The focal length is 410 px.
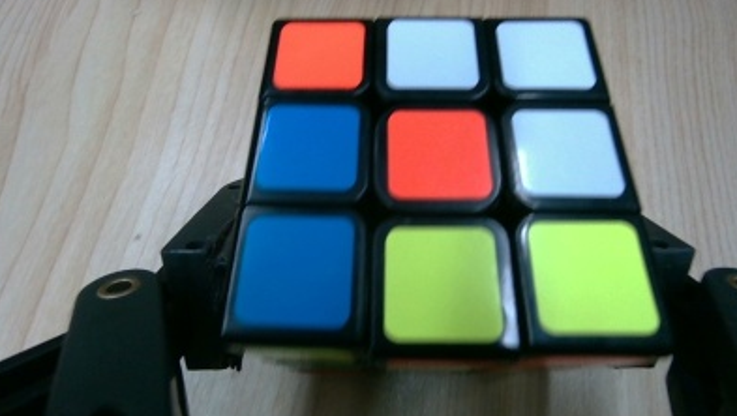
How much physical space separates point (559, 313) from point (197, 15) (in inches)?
6.37

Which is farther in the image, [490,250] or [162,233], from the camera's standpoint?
[162,233]

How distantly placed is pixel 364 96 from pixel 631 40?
5.04 inches

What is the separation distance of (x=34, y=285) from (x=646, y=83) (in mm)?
196

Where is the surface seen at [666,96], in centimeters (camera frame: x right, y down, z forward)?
(9.7, -3.6, 13.0)

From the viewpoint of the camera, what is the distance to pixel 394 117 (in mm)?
61

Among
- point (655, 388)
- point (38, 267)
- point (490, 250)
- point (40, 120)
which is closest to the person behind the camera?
point (490, 250)

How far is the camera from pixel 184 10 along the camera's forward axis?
0.16m

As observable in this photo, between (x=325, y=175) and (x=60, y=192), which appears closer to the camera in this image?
(x=325, y=175)

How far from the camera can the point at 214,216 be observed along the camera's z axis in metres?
0.07

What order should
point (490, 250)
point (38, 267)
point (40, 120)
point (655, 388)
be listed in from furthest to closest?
point (40, 120)
point (38, 267)
point (655, 388)
point (490, 250)

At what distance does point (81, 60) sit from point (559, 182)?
0.547 ft

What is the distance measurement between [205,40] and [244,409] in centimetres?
12.5

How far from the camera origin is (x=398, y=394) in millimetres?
98

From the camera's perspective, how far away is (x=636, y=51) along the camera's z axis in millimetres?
138

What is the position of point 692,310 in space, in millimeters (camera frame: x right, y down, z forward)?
(50, 16, 61)

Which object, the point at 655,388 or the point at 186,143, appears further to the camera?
the point at 186,143

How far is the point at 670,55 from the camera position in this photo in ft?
0.45

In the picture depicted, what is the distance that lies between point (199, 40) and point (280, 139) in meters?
0.11

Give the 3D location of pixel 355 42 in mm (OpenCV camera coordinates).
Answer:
(-2, -27, 66)

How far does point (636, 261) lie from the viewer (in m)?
0.05

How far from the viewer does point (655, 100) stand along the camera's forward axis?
130 millimetres

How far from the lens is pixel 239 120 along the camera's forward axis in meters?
0.13
